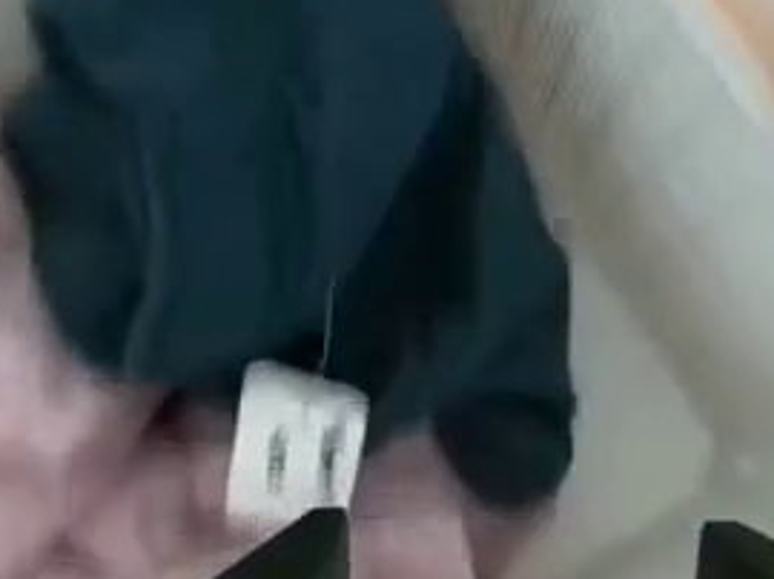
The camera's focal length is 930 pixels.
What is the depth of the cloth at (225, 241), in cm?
25.2
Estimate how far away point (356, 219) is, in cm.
24.6
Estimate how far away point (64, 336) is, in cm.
24.3
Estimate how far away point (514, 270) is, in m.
0.265
